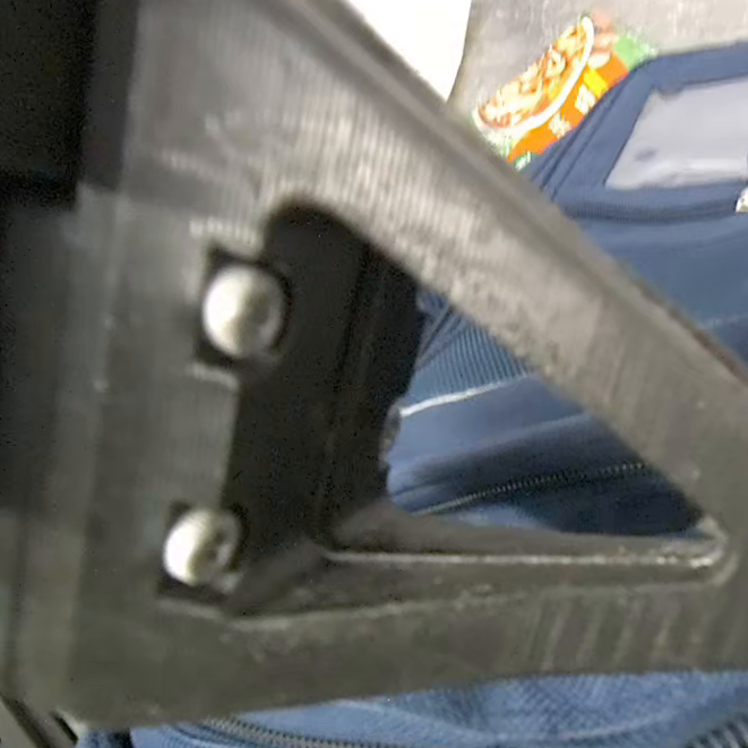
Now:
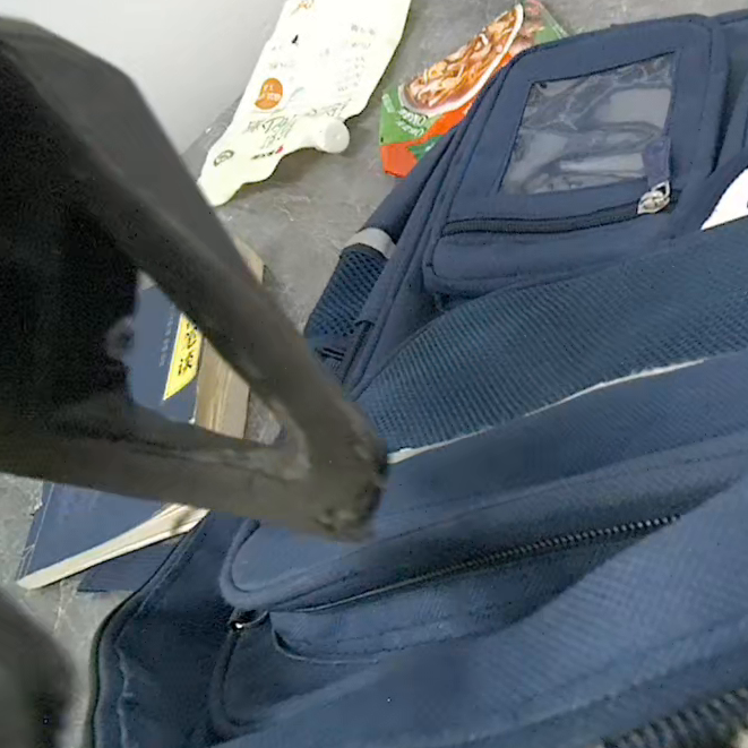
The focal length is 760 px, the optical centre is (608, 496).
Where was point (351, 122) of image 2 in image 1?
hidden
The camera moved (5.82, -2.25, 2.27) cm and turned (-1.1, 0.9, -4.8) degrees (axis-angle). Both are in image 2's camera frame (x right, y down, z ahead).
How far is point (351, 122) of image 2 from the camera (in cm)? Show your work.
Match in image 1: hidden, so can't triangulate
Depth by eye ~ 53.6 cm
